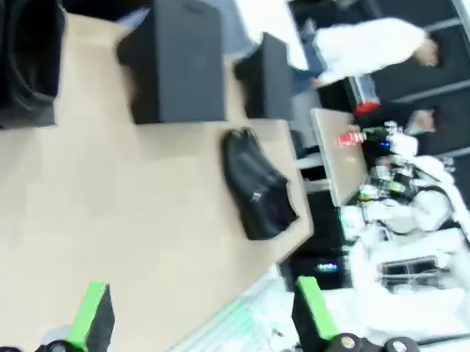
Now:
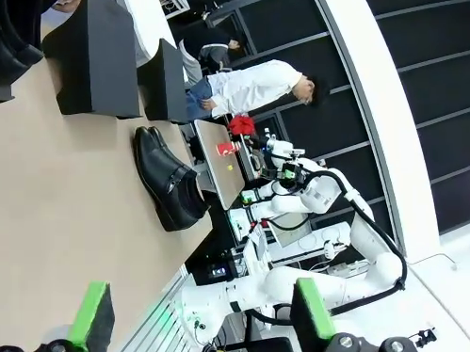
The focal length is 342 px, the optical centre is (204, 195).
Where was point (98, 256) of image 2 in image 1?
[157, 270]
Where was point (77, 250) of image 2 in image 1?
[133, 265]
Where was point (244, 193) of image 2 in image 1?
[362, 187]
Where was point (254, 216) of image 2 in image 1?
[367, 214]
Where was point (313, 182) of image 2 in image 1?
[419, 195]
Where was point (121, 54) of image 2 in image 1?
[203, 56]
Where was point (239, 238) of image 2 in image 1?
[347, 237]
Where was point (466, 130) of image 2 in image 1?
out of view
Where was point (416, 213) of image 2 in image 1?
out of view
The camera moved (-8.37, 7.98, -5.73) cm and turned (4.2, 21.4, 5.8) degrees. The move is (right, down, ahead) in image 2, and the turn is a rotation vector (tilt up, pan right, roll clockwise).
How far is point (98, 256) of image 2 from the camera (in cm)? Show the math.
Same point in image 1: (157, 270)
Lens distortion: too large to triangulate
Depth by eye ≈ 53.5 cm
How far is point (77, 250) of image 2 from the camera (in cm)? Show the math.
Same point in image 1: (133, 265)
Lens distortion: too large to triangulate
Depth by eye ≈ 48.8 cm
